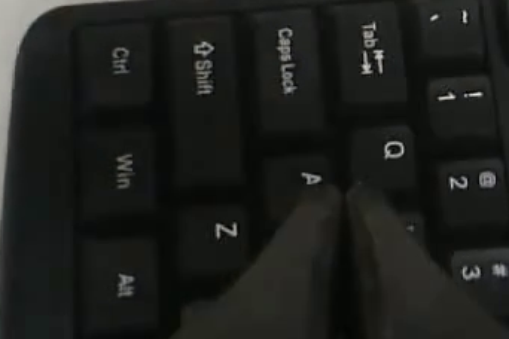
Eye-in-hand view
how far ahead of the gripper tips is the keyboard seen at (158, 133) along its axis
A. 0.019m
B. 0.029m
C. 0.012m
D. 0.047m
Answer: D. 0.047m
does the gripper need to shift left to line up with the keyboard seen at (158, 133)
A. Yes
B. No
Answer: A. Yes
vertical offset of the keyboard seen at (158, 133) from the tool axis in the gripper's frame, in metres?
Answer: 0.004m up
